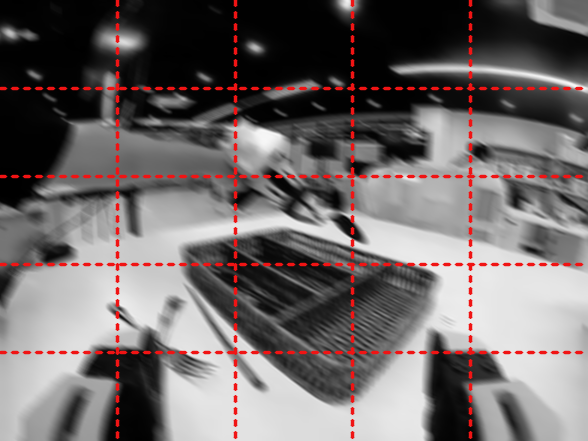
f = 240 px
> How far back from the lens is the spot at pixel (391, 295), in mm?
353 millimeters
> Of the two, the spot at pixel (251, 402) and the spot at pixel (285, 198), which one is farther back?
the spot at pixel (285, 198)
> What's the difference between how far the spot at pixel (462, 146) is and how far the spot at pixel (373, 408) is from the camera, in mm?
3584 millimeters
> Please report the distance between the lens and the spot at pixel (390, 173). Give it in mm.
1047 millimeters
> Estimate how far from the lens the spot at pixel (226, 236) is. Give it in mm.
635 millimeters
